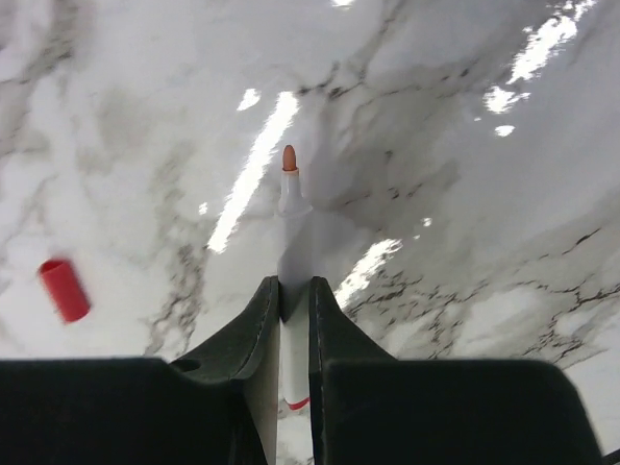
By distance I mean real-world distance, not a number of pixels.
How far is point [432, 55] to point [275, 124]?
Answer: Roughly 5.4 cm in a straight line.
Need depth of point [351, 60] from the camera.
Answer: Point [351, 60] sits about 12.4 cm away.
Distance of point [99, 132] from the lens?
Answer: I'd estimate 15.4 cm.
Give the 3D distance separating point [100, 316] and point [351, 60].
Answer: Roughly 17.3 cm.
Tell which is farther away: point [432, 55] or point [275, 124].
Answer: It's point [275, 124].
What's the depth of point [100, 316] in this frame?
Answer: I'd estimate 20.7 cm.
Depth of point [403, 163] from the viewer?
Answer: Around 13.7 cm.
